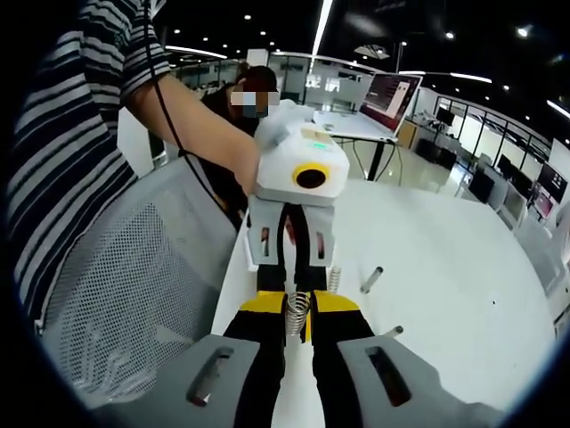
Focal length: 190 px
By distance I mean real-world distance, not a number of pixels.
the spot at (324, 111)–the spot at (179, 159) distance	70 centimeters.
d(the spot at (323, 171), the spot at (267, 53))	539 centimeters.
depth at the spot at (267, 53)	361 centimeters.
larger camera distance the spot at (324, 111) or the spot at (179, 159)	The spot at (324, 111).
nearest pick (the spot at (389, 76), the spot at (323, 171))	The spot at (323, 171).
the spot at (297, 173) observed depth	14 centimeters.
